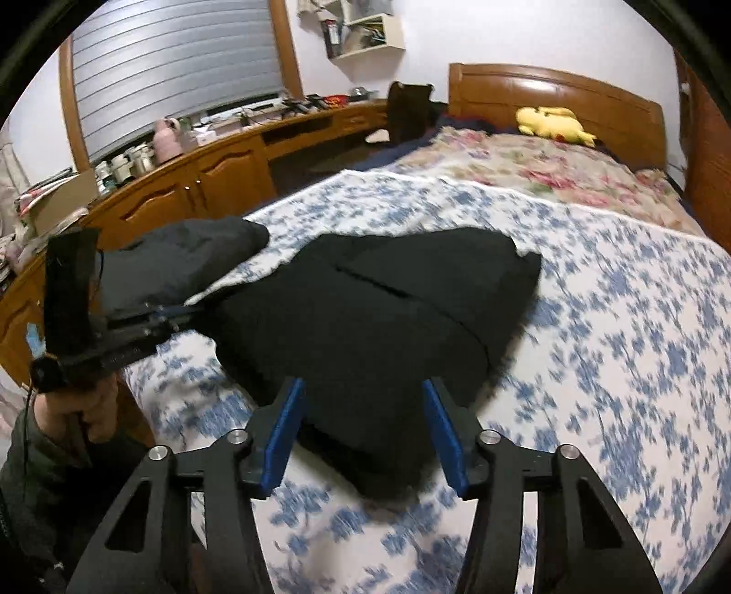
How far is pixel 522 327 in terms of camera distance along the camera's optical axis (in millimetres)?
291

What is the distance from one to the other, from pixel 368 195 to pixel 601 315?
565 mm

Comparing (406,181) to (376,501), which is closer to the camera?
(376,501)

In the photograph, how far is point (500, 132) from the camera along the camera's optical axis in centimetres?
115.2

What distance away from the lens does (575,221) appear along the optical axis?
0.430 m

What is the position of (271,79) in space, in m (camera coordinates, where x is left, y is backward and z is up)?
(0.608, -1.288, 1.513)

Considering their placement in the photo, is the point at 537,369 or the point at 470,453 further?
the point at 537,369

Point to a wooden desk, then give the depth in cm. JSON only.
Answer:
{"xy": [219, 169], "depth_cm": 97.2}

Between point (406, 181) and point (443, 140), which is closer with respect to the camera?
point (406, 181)

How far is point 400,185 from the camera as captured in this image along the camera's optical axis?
0.680 metres

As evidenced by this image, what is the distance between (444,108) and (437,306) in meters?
1.798

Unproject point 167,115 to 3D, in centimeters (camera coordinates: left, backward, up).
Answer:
(107.9, -96.9, 108.1)

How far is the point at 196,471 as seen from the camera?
61 millimetres

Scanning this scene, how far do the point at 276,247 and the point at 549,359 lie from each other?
1.562ft

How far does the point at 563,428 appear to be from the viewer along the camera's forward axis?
0.195 m

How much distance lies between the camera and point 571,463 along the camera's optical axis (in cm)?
5.8

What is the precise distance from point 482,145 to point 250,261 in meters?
1.178

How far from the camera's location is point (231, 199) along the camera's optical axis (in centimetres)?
107.3
